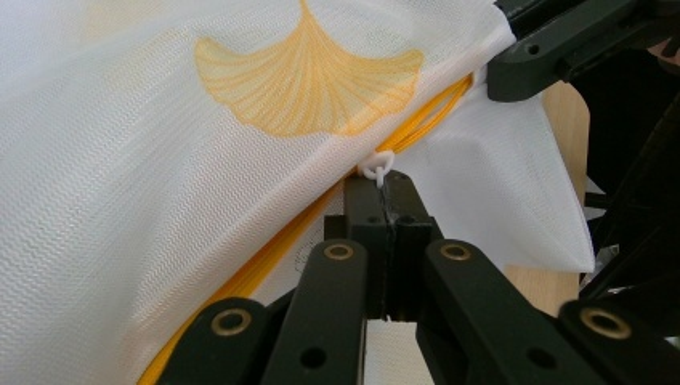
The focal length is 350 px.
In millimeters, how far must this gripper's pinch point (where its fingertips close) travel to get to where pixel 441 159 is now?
65

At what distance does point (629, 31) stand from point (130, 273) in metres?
0.204

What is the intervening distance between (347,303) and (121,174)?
6.7 cm

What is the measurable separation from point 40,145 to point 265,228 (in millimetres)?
58

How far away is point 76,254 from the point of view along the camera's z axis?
0.080 metres

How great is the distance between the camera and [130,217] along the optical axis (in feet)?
0.285

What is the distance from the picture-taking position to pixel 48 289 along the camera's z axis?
7.7 cm

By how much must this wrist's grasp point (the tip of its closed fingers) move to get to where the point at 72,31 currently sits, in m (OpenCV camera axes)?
(-0.100, -0.056, 0.005)

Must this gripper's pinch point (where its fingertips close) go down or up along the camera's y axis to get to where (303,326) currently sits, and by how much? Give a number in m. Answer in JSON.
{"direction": "down", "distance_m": 0.019}

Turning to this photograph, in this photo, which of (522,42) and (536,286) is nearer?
(522,42)

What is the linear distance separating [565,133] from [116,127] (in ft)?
1.063

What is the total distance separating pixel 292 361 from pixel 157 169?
0.219ft

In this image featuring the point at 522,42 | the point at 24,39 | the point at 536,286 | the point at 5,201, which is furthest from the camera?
the point at 536,286

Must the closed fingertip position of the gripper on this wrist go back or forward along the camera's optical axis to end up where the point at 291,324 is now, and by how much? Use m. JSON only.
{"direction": "back", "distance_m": 0.057}

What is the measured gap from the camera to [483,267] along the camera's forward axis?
66mm

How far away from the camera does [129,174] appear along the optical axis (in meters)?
0.088

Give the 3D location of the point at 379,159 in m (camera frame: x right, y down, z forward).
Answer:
(0.013, -0.011, 0.113)

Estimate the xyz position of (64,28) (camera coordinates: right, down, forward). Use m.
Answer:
(-0.094, -0.057, 0.119)

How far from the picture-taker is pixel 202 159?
0.312 feet

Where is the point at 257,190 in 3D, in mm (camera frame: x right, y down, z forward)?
(-23, -1, 95)

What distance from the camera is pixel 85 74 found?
0.309ft

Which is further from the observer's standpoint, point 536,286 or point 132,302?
point 536,286

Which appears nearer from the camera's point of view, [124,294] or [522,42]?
[124,294]

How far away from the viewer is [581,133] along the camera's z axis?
12.10 inches

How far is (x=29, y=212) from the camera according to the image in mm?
78

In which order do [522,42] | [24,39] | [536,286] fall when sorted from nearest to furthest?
[24,39] → [522,42] → [536,286]

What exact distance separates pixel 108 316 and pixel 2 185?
0.039m
